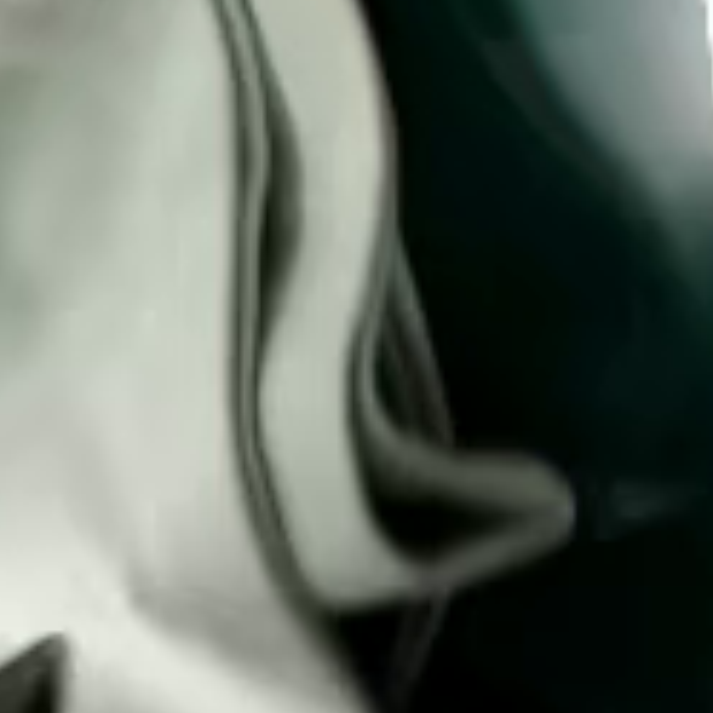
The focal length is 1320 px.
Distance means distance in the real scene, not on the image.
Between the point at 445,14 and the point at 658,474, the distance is 4.7 centimeters.
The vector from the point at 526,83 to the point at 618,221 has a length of 1.5 centimeters.
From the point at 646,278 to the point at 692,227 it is 0.7 centimeters.
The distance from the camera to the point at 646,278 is 12.3 centimeters.
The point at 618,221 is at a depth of 12.3 centimeters.
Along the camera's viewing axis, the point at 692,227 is 11.9 centimeters out.
